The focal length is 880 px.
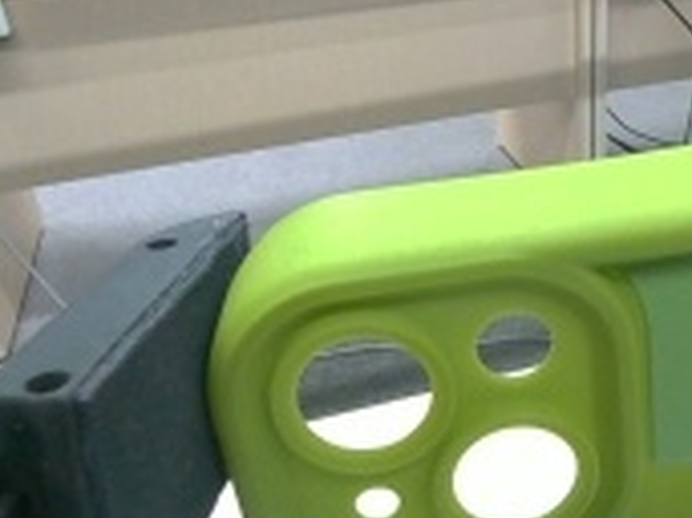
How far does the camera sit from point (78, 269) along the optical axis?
2.037 meters

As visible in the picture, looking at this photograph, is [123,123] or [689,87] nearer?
[123,123]

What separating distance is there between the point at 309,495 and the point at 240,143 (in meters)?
1.635

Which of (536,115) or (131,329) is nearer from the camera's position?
(131,329)

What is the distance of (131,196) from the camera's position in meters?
2.338

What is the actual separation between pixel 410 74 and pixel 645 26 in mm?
477

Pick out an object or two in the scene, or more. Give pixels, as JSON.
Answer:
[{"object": "case", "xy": [613, 426]}]

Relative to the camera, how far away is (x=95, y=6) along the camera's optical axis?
148.8cm

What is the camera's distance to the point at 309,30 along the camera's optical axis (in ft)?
5.229

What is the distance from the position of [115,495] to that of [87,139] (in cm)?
160.4

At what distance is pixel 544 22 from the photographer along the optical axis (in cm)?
163.1

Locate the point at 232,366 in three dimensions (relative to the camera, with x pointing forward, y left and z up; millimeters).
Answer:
(79, 9, -9)

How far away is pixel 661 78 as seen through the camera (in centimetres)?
171.1

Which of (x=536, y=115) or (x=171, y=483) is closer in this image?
(x=171, y=483)

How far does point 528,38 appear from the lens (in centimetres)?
165.0

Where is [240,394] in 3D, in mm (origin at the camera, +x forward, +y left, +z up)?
(80, 9, -12)

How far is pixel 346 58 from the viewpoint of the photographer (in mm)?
1635
